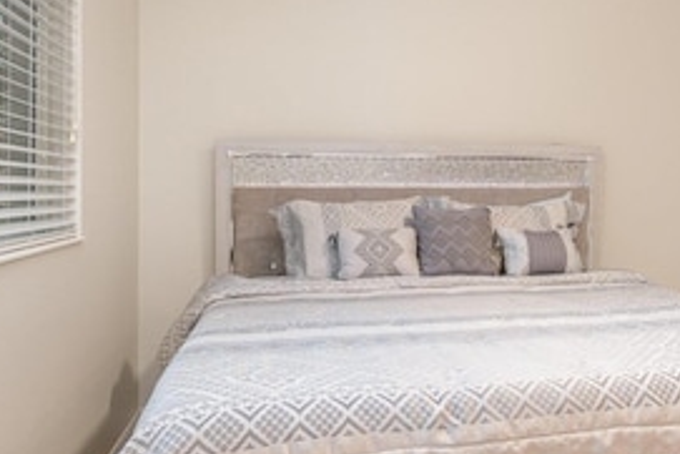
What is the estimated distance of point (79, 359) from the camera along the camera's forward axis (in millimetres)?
2432

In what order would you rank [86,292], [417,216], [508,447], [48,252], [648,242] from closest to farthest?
[508,447]
[48,252]
[86,292]
[417,216]
[648,242]

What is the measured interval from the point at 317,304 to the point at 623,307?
1.03 m

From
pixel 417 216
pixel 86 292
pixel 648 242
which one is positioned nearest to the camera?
pixel 86 292

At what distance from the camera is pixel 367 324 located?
1.86 metres

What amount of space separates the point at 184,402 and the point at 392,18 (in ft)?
8.53

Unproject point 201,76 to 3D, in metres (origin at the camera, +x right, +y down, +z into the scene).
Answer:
(-0.65, -0.75, 3.35)

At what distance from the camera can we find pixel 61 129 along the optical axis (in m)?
2.35

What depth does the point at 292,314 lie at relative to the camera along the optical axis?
209 centimetres

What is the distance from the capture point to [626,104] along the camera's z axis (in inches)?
140

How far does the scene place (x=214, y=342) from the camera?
1691 mm

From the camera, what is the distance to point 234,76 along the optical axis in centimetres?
335

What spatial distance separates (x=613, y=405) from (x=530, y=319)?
0.59m

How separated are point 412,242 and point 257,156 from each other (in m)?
0.91

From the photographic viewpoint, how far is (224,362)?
150 cm

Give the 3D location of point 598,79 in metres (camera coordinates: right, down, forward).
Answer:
(1.51, -0.86, 3.54)

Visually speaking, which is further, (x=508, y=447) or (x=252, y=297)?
(x=252, y=297)

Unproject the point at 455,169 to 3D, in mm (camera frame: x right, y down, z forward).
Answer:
(627, -307, 3336)

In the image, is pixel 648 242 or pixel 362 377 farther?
pixel 648 242

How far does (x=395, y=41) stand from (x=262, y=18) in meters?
0.68

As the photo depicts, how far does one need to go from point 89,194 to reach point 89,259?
24 centimetres

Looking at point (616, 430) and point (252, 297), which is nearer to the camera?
point (616, 430)

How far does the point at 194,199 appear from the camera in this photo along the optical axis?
11.1 feet
